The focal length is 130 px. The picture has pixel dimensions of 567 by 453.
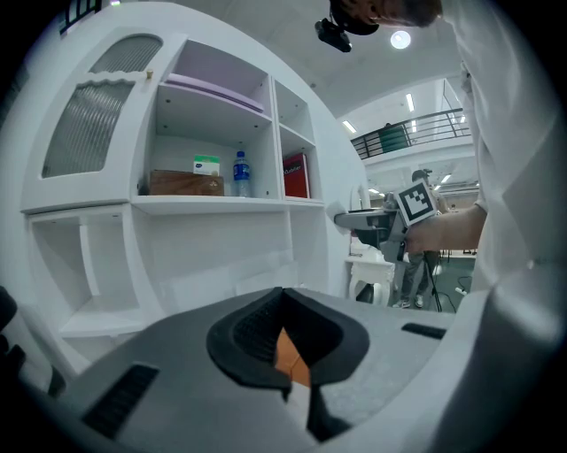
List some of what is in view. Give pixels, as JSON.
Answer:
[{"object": "orange box", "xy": [291, 355]}]

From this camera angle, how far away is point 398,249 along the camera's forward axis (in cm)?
21.0

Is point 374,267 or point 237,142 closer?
point 237,142

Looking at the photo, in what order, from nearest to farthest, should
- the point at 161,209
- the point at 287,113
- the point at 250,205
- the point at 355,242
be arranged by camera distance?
the point at 161,209 < the point at 250,205 < the point at 287,113 < the point at 355,242

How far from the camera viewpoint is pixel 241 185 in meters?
0.499

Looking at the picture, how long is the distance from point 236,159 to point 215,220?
0.279 meters

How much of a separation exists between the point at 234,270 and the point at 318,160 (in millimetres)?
693

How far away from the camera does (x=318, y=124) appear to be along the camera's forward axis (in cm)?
113.4

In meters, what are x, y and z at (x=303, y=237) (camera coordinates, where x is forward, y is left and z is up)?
(0.763, -0.115, -0.077)

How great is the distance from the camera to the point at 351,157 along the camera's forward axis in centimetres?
168.1

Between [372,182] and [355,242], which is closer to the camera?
[355,242]

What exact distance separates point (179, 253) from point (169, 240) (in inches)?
2.59

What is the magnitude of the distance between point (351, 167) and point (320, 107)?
2.833ft

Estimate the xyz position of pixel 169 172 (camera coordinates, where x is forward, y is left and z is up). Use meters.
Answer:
(0.258, 0.282, 0.130)

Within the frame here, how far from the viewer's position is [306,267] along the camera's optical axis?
0.761 meters

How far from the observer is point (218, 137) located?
18.67 inches

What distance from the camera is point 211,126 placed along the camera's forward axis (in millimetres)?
395

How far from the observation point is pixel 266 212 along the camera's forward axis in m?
0.737
